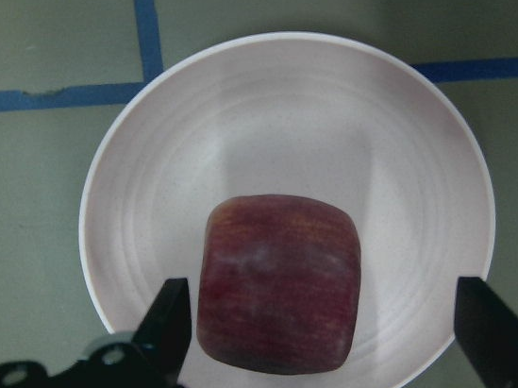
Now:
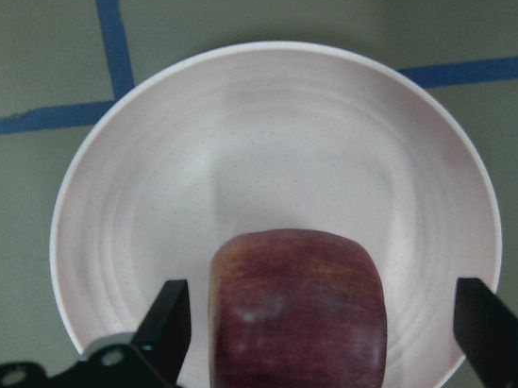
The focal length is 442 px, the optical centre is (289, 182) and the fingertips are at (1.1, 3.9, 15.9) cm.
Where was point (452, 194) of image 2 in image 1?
[451, 180]
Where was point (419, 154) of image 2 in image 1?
[420, 140]
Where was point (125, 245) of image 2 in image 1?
[145, 218]
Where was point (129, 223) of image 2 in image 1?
[151, 197]
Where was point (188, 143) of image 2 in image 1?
[210, 124]
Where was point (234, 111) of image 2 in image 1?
[252, 96]
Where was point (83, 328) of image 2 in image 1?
[104, 294]
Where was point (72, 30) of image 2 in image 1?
[108, 16]
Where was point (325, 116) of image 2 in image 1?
[337, 104]
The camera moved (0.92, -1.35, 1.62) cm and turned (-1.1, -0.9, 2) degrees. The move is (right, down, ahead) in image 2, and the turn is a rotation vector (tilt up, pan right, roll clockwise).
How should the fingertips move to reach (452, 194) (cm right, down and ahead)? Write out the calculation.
In image 1: (451, 180)
Lens distortion: small
Corrected for the turn = (451, 180) rotated by (1.1, 0.9, -2) degrees = (459, 166)
Parallax in y = 166 - 194 = -28 px
Pixels from centre = 166 - 182 = -16 px
Depth = (focal length * move down - pixels from centre * move ahead) / parallax = (442 * (-1.35) - (-16) * 1.62) / (-28) = (-596.7 - (-25.92)) / (-28) = -570.78 / (-28) = 20.4 cm
Right of the camera = (x - centre x) * depth / focal length = (452 - 289) * 20.4 / 442 = 7.5 cm
Down from the camera = (y - centre y) * depth / focal length = (194 - 182) * 20.4 / 442 = 0.6 cm
Offset = (right, down, depth) - fingertips = (7.5, 0.6, 20.4) - (1.1, 3.9, 15.9) = (6.4, -3.3, 4.5) cm
Between the fingers? no
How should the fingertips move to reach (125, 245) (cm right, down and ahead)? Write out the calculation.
In image 1: (145, 218)
Lens distortion: small
Corrected for the turn = (145, 218) rotated by (1.1, 0.9, -2) degrees = (154, 214)
Parallax in y = 214 - 245 = -31 px
Pixels from centre = 214 - 182 = 32 px
Depth = (focal length * move down - pixels from centre * move ahead) / parallax = (442 * (-1.35) - 32 * 1.62) / (-31) = (-596.7 - 51.84) / (-31) = -648.54 / (-31) = 20.9 cm
Right of the camera = (x - centre x) * depth / focal length = (125 - 289) * 20.9 / 442 = -7.8 cm
Down from the camera = (y - centre y) * depth / focal length = (245 - 182) * 20.9 / 442 = 3.0 cm
Offset = (right, down, depth) - fingertips = (-7.8, 3.0, 20.9) - (1.1, 3.9, 15.9) = (-8.9, -0.9, 5.0) cm
Between the fingers? no
